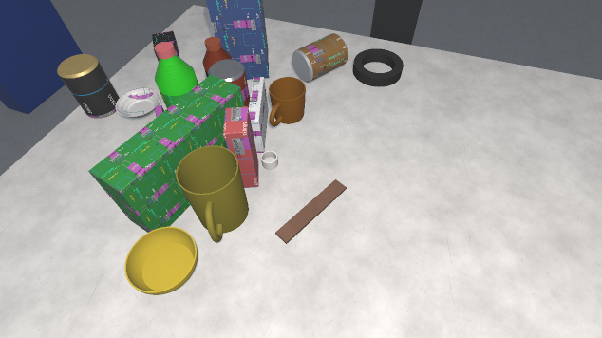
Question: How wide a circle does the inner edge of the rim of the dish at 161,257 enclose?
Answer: 9.6 cm

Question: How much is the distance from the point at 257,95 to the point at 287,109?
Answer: 6.7 cm

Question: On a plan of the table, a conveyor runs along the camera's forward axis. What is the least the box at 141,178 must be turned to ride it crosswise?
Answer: 57 deg

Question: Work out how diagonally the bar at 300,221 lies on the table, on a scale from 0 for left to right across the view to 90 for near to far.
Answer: 45 deg

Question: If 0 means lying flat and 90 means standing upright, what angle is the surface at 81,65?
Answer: 0 deg

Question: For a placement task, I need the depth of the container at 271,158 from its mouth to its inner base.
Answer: 1.5 cm

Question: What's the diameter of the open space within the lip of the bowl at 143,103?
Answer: 8.7 cm

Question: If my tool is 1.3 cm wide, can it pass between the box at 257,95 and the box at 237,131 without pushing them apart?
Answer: yes

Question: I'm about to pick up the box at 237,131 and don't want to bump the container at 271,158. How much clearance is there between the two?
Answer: 0.6 cm

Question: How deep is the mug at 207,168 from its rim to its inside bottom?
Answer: 11.3 cm

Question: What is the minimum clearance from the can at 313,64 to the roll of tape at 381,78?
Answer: 1.6 cm

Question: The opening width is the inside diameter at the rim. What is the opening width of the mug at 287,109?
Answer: 6.8 cm

